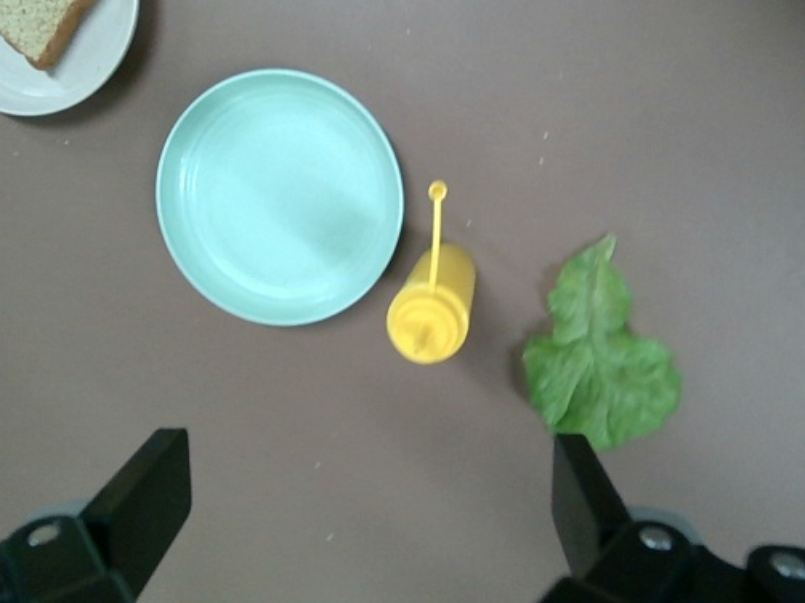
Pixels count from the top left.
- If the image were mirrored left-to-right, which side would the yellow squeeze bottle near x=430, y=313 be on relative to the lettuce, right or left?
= right
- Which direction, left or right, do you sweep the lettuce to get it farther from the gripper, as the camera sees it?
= right
